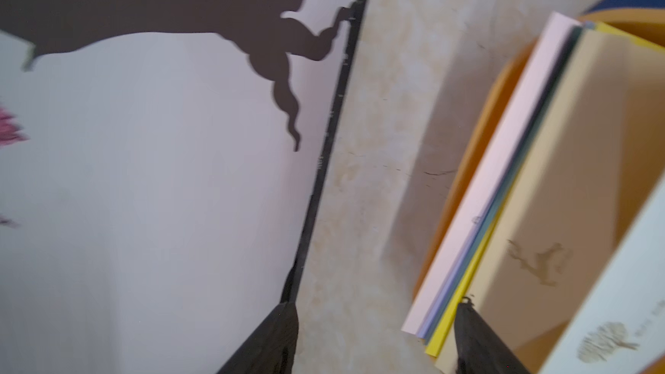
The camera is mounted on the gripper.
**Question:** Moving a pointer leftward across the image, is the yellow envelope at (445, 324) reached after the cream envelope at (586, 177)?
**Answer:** yes

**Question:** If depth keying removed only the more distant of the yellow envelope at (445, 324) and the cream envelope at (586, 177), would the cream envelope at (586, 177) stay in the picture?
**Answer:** yes

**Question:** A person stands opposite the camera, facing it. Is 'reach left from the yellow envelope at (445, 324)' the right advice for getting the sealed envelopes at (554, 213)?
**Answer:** yes

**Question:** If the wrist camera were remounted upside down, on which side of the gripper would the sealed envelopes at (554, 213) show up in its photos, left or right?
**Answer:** left

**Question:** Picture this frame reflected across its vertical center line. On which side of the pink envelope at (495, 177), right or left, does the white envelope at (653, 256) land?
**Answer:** left

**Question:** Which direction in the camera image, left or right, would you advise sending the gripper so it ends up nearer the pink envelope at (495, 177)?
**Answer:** right

